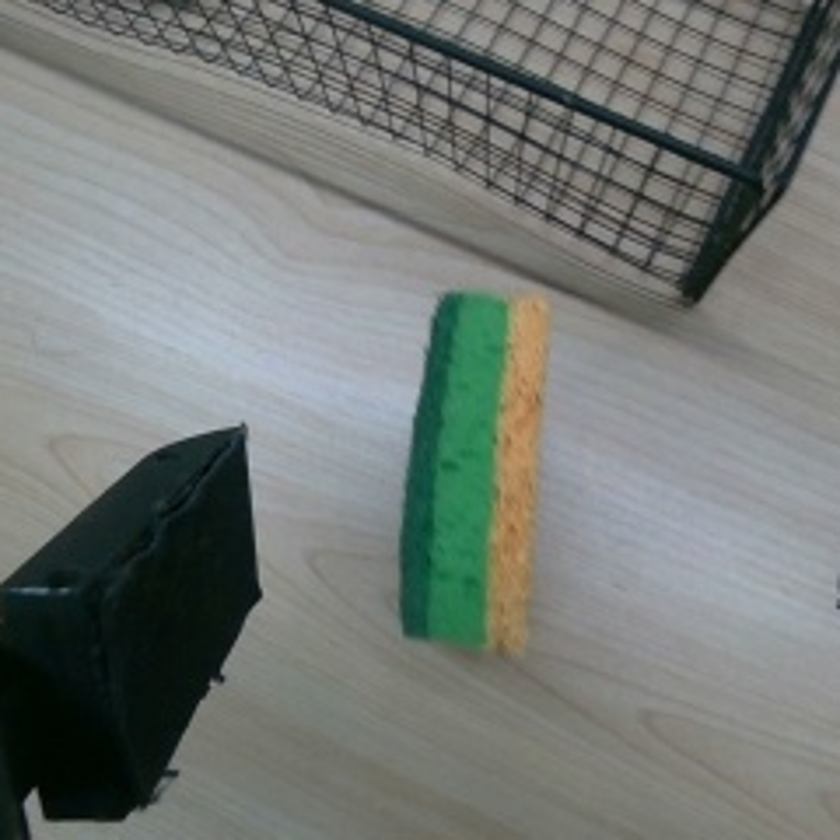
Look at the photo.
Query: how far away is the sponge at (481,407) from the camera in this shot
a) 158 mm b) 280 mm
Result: a
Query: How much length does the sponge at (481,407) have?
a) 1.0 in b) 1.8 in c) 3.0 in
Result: c
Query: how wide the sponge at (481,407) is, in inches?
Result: 1.0 in
